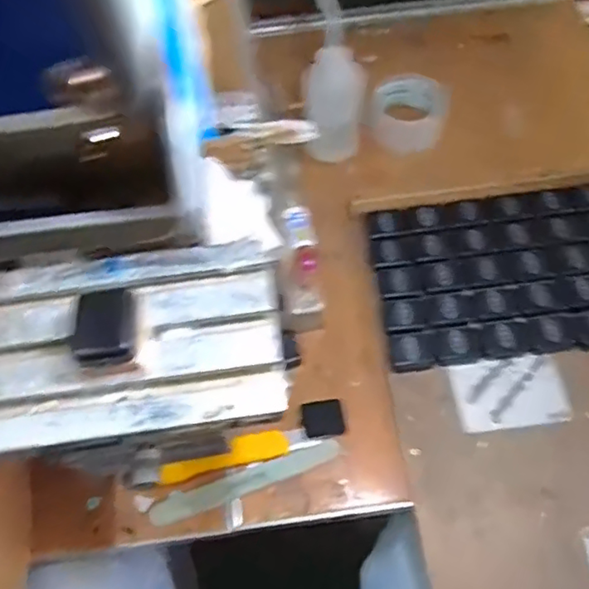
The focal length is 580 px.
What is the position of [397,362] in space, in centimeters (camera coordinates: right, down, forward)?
(10.1, 6.6, 56.9)

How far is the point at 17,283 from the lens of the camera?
0.38 metres

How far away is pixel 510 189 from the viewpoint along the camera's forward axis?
0.65 m

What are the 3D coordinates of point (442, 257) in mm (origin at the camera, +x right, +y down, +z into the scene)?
(157, -39, 619)

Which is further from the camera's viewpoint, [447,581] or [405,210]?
[405,210]

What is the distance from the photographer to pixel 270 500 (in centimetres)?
52.4

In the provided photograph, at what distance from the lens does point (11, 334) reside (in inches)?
14.20

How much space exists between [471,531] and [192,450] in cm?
25.0

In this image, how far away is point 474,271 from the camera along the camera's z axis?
0.61 m

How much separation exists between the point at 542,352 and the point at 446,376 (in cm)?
9.6

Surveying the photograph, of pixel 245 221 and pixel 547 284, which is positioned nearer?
pixel 245 221

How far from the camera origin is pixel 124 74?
0.11 m

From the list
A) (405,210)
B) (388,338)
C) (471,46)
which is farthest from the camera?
(471,46)

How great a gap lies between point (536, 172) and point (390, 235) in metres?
0.18

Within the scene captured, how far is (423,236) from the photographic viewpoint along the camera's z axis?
632 millimetres

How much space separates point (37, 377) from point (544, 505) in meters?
0.42

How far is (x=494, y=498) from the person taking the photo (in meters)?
0.50

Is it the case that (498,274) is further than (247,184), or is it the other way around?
(498,274)

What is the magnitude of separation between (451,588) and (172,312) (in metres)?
0.32

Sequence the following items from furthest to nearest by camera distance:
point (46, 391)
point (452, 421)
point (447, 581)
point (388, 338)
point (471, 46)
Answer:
1. point (471, 46)
2. point (388, 338)
3. point (452, 421)
4. point (447, 581)
5. point (46, 391)

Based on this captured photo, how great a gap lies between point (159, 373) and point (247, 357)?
53 millimetres

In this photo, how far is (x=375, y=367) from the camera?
1.908ft

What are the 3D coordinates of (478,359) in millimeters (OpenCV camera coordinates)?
(179, 63, 569)
